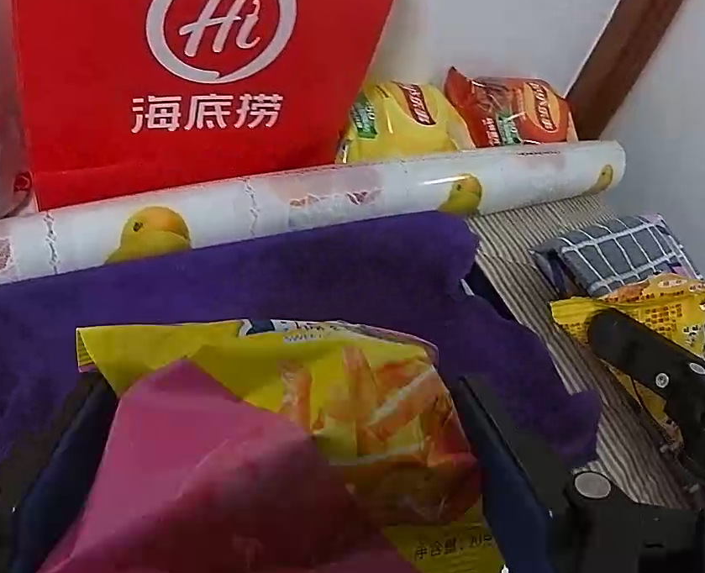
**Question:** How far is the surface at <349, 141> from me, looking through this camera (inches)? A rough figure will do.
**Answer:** Approximately 16 inches.

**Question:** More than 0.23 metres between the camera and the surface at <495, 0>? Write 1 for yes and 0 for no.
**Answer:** 1

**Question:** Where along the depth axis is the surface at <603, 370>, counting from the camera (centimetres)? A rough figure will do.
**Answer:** The depth is 40 centimetres.

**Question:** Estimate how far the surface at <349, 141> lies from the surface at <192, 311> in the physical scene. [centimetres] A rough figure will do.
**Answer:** Close to 19 centimetres.

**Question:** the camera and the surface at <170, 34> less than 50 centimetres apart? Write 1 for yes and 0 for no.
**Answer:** 1

